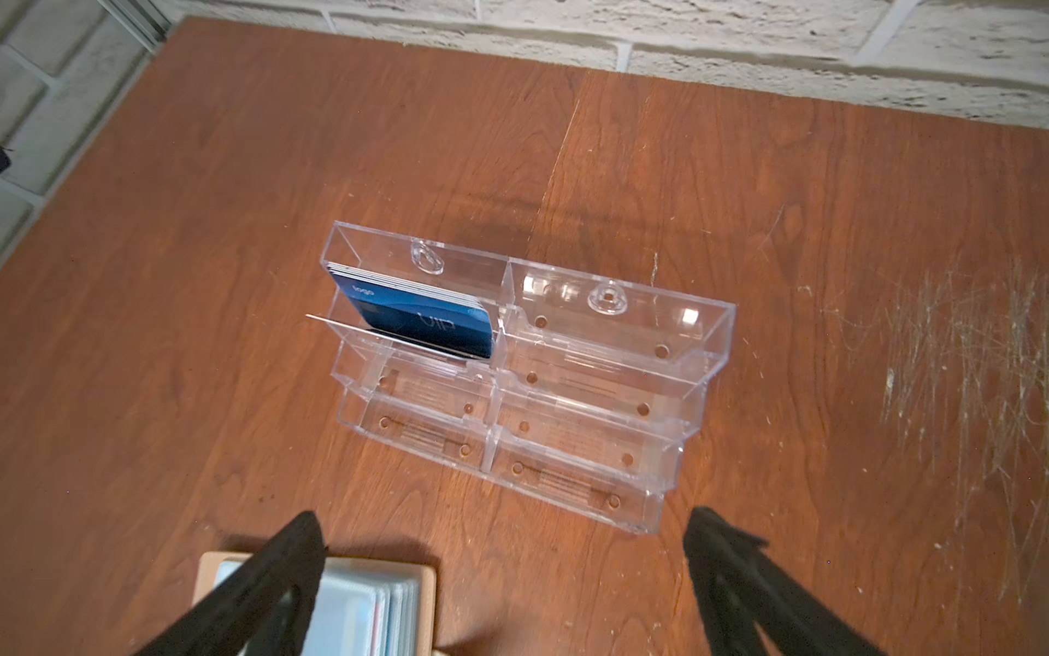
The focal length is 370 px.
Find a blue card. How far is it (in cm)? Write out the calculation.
Location: (435, 317)
Opposite edges: (346, 296), (491, 332)
Apparent size = √((491 - 346)² + (332 - 296)²) = 149 px
Physical size ≈ 8.8 cm
Distance from the camera = focal length · physical size / apparent size = 370 · 8.8 / 149 = 21.9 cm
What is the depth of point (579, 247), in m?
0.281
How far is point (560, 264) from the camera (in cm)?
27.8
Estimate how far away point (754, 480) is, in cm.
21.9
